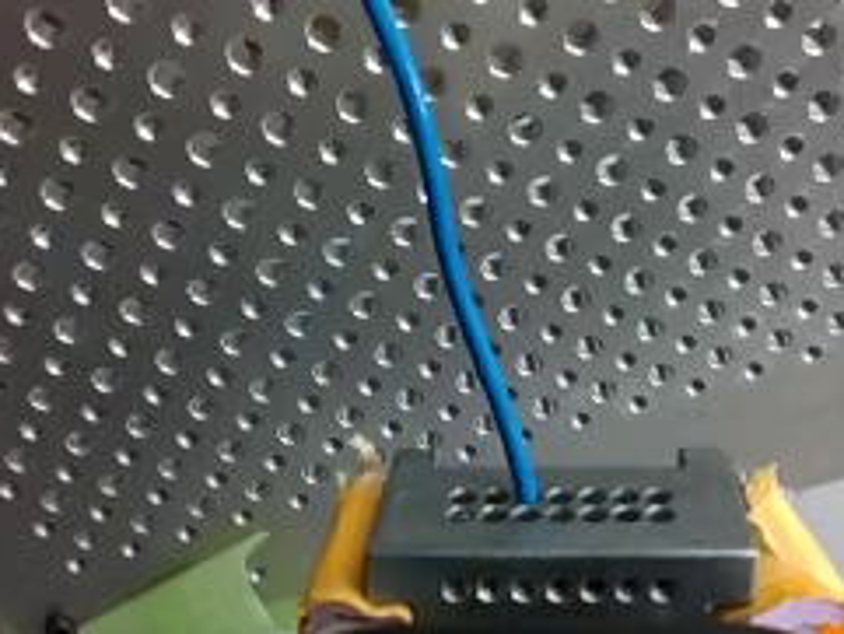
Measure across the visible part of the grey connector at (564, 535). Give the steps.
Actual span ~ 4.0 cm
Opposite edges: (372, 535), (751, 535)
Span in pixels = 751 - 372 = 379 px
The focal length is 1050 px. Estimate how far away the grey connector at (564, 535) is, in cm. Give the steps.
Distance = focal length * actual span / span in pixels = 1050 * 4.0 / 379 = 11.1 cm
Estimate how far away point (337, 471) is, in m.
0.35
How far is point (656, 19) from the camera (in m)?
0.27
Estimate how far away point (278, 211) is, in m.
0.29
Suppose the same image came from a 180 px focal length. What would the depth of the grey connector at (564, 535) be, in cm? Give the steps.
Distance = focal length * actual span / span in pixels = 180 * 4.0 / 379 = 1.9 cm
